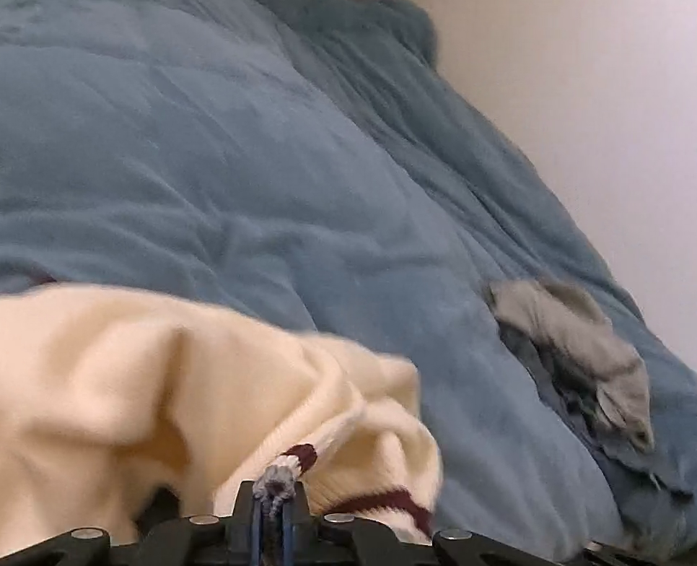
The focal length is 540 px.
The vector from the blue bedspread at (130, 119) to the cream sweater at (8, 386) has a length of 36.8 centimetres.
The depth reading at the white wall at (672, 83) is 100.7 centimetres.
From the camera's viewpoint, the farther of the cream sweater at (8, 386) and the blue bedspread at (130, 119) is the blue bedspread.
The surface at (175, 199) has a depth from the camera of 41.3 centimetres.
